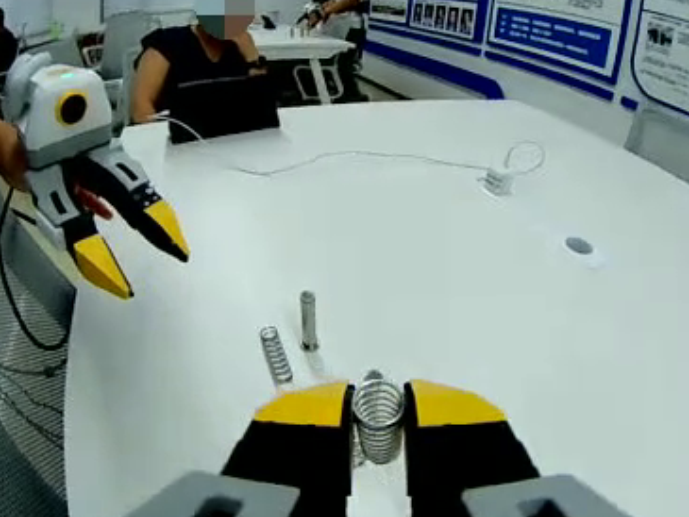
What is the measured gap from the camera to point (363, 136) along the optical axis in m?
0.76

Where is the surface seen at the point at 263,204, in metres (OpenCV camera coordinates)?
(-0.110, -0.070, 0.526)

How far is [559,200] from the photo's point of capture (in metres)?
0.58

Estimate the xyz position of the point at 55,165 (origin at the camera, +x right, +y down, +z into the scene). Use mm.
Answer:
(-221, -60, 238)

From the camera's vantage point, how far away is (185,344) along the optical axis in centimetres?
32.5

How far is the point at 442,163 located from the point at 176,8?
4.42 metres

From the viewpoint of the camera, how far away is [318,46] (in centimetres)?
207.1

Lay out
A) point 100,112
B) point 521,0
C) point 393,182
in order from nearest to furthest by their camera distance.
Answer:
point 100,112
point 393,182
point 521,0

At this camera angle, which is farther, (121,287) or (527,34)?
(527,34)

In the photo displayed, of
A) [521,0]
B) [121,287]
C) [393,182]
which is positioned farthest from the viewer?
[521,0]

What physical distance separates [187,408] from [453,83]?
3.43 metres

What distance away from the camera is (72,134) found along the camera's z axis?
0.23 meters

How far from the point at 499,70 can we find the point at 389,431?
10.041 ft

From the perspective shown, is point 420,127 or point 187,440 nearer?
point 187,440

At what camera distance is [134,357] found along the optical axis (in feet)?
1.00

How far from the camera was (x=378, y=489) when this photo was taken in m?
0.23

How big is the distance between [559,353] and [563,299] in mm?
85

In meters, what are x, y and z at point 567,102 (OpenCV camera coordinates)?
(1.411, -0.957, 2.097)

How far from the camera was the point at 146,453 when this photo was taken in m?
0.24

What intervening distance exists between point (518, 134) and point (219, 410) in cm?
86.4

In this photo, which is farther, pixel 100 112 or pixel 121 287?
pixel 100 112

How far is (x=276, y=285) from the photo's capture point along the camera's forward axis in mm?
397

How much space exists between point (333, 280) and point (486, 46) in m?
2.95
